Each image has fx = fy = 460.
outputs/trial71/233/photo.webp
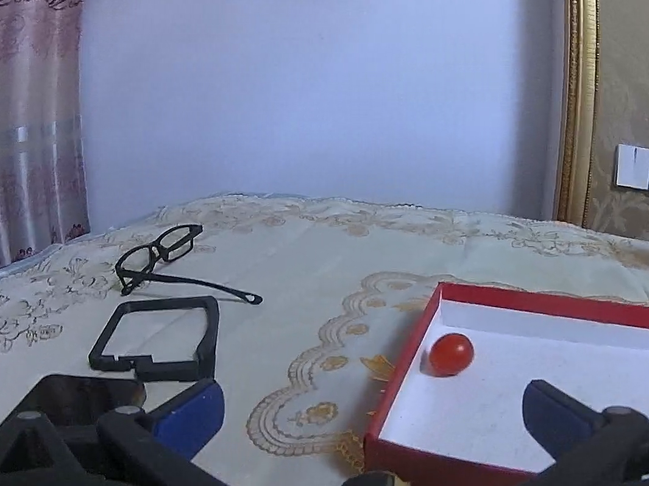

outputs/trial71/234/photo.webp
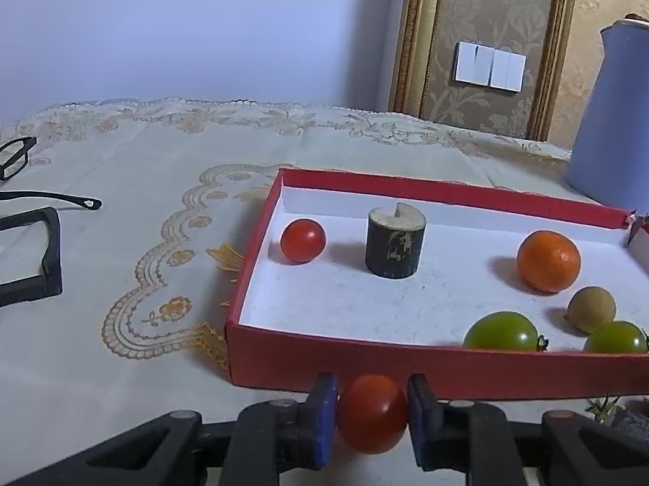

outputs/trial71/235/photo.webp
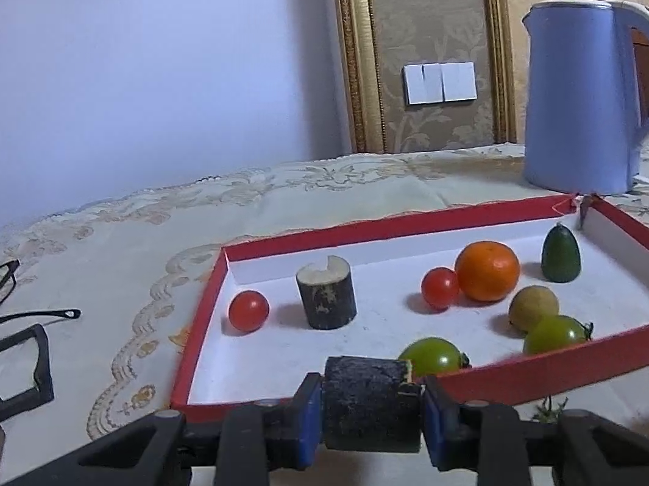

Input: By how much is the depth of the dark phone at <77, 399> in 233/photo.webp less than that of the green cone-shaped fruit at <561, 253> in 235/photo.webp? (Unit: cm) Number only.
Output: 8.9
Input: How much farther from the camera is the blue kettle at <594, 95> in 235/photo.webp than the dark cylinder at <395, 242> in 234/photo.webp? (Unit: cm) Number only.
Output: 17.5
